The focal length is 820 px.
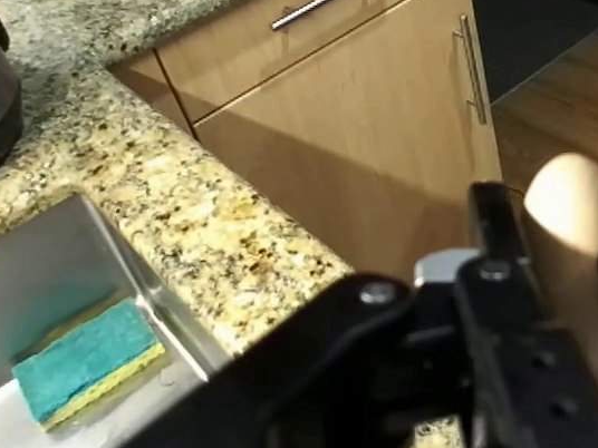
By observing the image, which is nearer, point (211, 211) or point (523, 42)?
point (211, 211)

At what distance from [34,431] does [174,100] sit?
16.29 inches

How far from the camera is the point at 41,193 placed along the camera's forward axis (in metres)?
0.710

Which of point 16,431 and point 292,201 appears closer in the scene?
point 16,431

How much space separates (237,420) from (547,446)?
0.119 feet

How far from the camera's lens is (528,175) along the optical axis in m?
1.744

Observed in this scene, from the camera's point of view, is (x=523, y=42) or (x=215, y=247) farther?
(x=523, y=42)

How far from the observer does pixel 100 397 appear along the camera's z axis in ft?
2.419

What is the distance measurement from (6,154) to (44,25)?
10.25 inches

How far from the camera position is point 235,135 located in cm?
106.0

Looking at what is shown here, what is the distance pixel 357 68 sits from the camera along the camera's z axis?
3.635ft

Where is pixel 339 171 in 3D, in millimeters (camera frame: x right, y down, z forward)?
(61, -77, 1188)

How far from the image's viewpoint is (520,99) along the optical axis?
1930 mm

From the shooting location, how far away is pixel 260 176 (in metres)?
1.116

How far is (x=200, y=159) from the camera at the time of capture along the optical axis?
0.675 metres

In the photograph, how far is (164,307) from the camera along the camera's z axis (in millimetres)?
780

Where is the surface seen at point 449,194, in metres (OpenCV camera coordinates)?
(0.251, -0.049, 1.348)

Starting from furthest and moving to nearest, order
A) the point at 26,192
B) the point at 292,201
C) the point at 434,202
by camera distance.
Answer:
the point at 434,202, the point at 292,201, the point at 26,192

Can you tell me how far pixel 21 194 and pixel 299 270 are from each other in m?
0.285

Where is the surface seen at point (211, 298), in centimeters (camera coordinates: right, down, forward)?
(-5.6, 4.8, 55.8)

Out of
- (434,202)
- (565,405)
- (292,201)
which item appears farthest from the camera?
(434,202)

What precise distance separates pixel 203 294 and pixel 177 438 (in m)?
0.467

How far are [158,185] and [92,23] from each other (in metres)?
0.339
